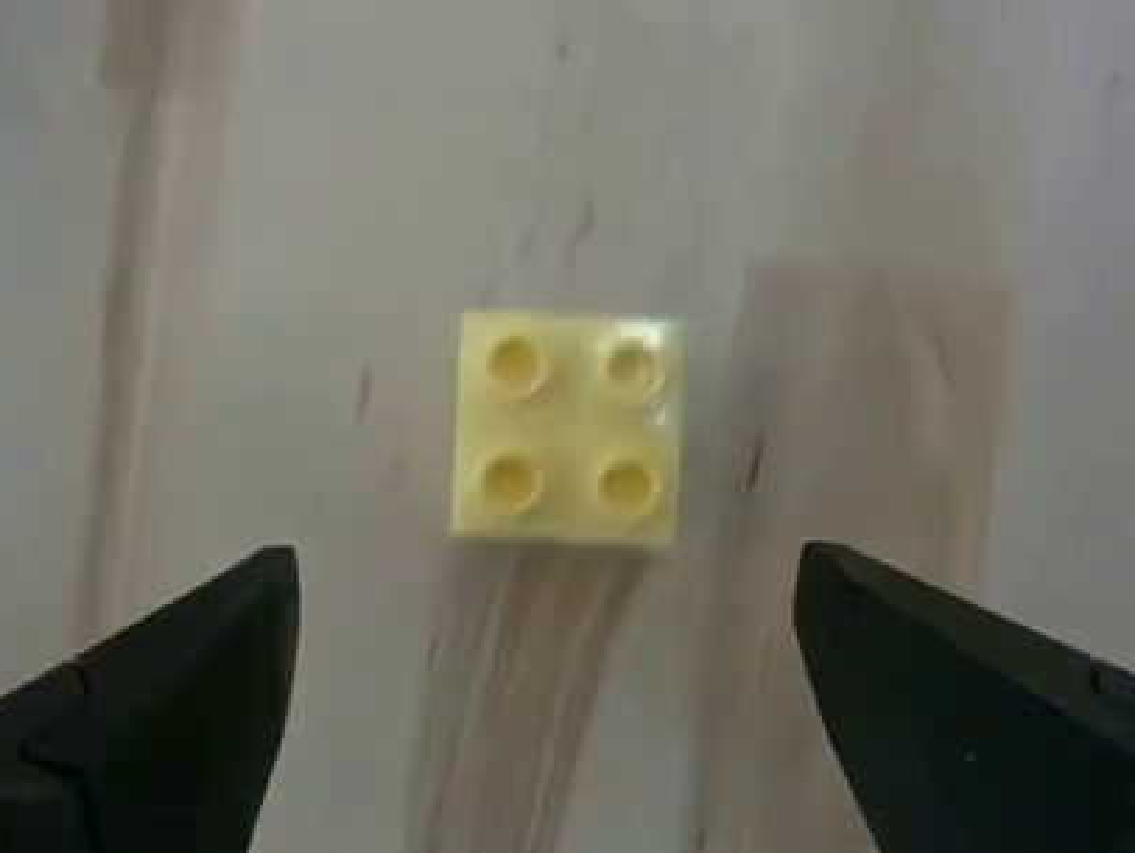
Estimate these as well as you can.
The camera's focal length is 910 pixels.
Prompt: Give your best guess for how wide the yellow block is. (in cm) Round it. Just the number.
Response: 3

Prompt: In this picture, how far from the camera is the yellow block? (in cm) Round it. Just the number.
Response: 13

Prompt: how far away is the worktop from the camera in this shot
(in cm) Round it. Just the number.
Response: 15

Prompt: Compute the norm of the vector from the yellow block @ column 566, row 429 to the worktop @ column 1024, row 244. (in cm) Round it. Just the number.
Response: 8

